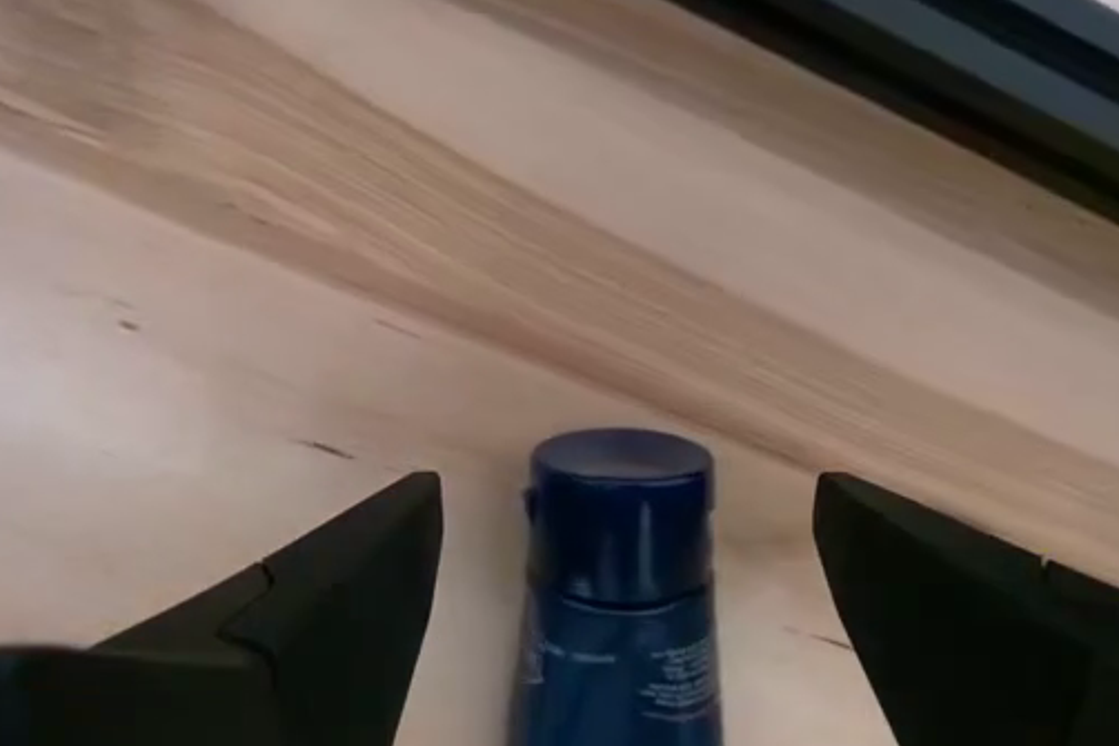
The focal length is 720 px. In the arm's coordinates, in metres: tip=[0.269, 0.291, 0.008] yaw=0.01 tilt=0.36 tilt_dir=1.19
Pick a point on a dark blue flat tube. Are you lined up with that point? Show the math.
Dark blue flat tube: pixel (619, 626)
Spot straight below the gripper: (635, 510)
Gap right in the image ≈ -0.004 m
Gap up in the image ≈ -0.015 m
Image right, in the arm's axes = (cos(yaw), sin(yaw)) = (cos(0.01), sin(0.01)) = (1.000, 0.010)
Image up, in the arm's axes = (-sin(yaw), cos(yaw)) = (-0.010, 1.000)
Move = gap right × image right + gap up × image up = -0.004 × (1.000, 0.010) + (-0.015) × (-0.010, 1.000) = (-0.004, -0.015) m
Target = tip + move = (0.269, 0.291) + (-0.004, -0.015) = (0.265, 0.276) m
Length of the move = √((-0.004)² + (-0.015)²) = 0.016 m
Lined up (within 0.02 m)? 0.016 < 0.02, so yes
